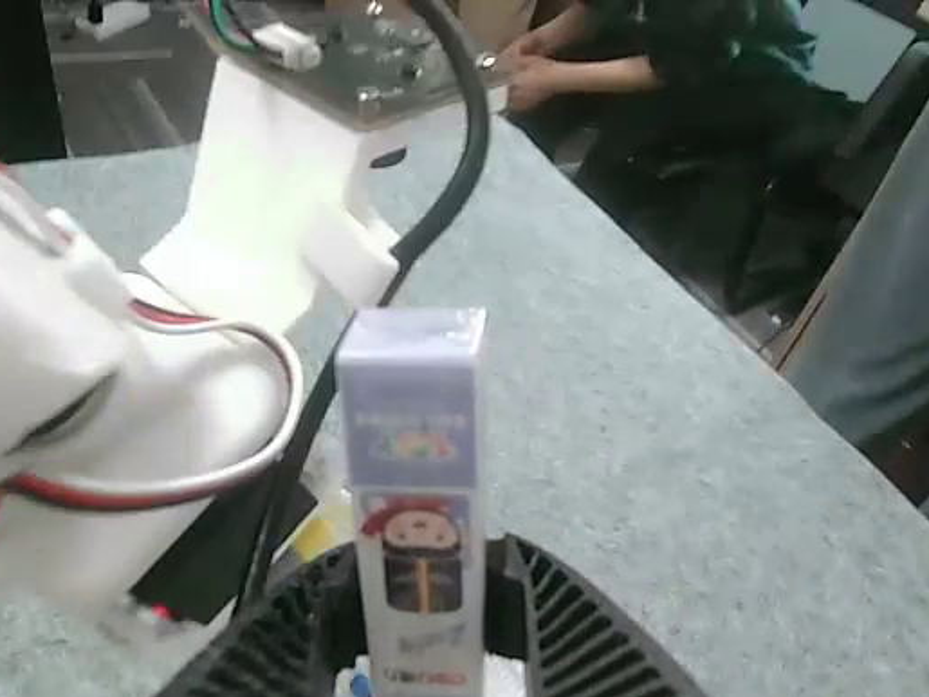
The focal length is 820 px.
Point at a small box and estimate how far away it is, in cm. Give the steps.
Pixel: (412, 454)
Edge pixels: (353, 519), (479, 520)
Size in pixels = sqrt((479 - 353)**2 + (520 - 519)**2) = 126 px
Real size ~ 1.8 cm
Distance from the camera = focal length * real size / size in pixels = 820 * 1.8 / 126 = 11.7 cm
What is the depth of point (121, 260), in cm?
48.6
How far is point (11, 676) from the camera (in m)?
0.33
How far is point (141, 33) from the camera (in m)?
1.83
